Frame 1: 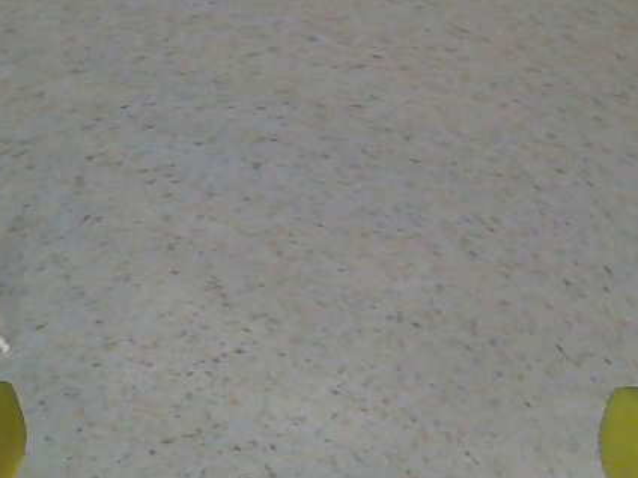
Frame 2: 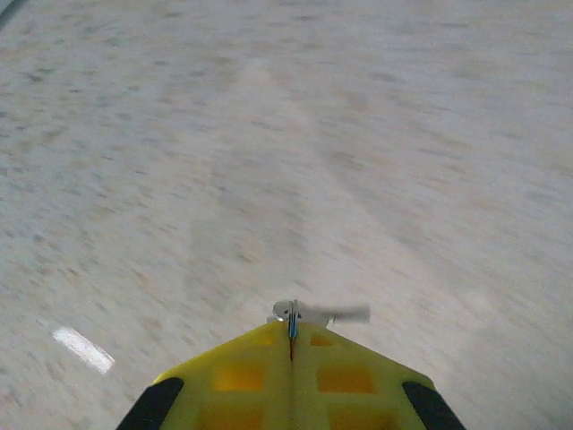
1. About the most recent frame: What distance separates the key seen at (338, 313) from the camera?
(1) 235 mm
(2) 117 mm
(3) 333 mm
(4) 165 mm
(4)
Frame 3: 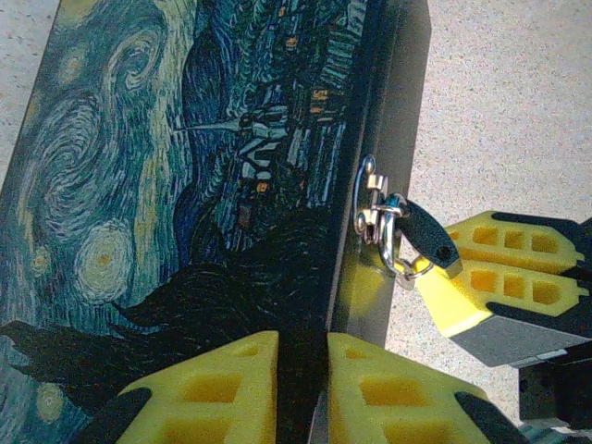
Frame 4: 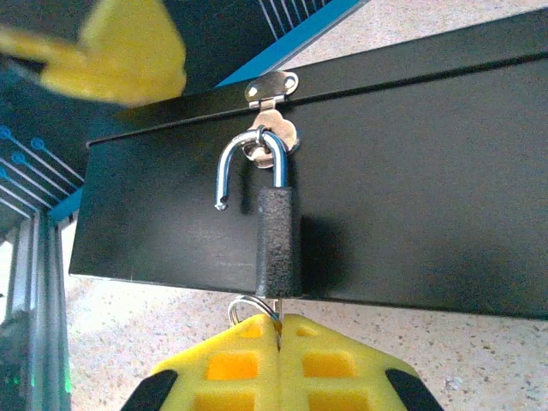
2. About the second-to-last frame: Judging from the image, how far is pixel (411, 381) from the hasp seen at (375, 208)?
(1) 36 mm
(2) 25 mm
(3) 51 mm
(3)
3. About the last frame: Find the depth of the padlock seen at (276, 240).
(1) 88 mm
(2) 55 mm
(1)
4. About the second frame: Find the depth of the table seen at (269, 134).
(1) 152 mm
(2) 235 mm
(1)
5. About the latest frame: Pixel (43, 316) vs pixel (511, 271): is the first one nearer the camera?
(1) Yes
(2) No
(2)
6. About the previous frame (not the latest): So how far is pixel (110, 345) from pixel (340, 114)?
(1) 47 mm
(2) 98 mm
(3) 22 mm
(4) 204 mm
(2)
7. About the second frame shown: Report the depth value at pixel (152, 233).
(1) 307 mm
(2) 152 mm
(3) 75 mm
(2)
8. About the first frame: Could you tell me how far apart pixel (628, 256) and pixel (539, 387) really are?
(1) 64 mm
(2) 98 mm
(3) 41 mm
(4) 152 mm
(2)
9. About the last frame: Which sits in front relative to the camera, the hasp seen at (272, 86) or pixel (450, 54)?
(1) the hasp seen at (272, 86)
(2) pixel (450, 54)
(2)
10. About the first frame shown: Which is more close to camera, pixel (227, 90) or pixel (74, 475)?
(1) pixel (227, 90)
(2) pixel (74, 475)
(2)
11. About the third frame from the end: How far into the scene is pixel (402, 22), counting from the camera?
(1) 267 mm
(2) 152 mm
(2)
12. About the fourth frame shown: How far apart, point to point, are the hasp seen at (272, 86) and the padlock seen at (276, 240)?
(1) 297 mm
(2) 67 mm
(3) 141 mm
(2)
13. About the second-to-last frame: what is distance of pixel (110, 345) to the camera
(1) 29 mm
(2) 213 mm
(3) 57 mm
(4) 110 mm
(4)
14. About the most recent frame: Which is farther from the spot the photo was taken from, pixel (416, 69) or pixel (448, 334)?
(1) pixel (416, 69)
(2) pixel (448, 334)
(2)
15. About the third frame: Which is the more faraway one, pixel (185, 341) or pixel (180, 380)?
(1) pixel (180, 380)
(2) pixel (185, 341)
(2)
